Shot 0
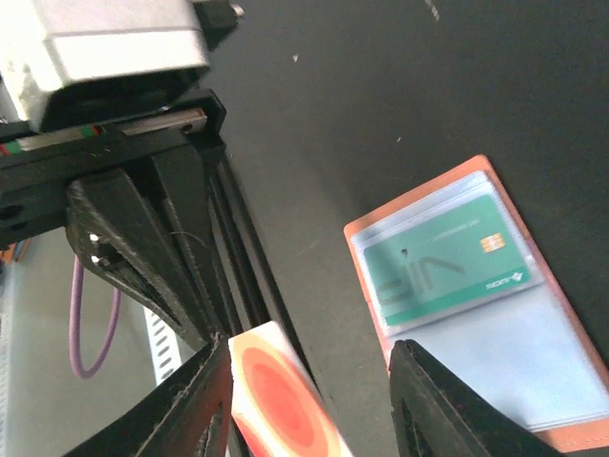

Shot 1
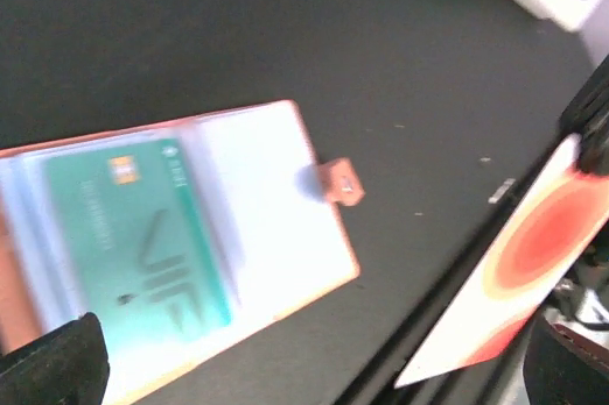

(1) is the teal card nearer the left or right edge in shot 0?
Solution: right
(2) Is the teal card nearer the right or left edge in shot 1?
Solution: left
